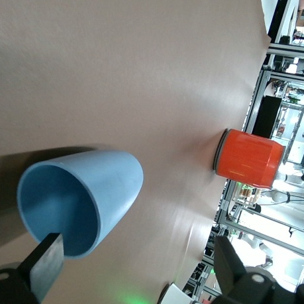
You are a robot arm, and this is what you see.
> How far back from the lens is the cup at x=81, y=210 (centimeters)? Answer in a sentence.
The cup at x=81, y=210 sits 24.1 centimeters from the camera.
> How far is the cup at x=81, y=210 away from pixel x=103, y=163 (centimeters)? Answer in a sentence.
The distance of the cup at x=81, y=210 from pixel x=103, y=163 is about 5.6 centimeters.
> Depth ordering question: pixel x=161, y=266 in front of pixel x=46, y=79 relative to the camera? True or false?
False.
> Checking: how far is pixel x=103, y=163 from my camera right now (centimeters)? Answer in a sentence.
Pixel x=103, y=163 sits 21.9 centimeters from the camera.
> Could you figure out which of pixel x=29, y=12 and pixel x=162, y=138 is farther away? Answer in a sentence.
For pixel x=29, y=12 versus pixel x=162, y=138, the deeper object is pixel x=162, y=138.
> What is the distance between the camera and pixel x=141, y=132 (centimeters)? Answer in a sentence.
The picture puts pixel x=141, y=132 at a depth of 36.2 centimeters.
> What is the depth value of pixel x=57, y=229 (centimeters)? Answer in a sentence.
Looking through the camera, pixel x=57, y=229 is about 22.1 centimeters away.
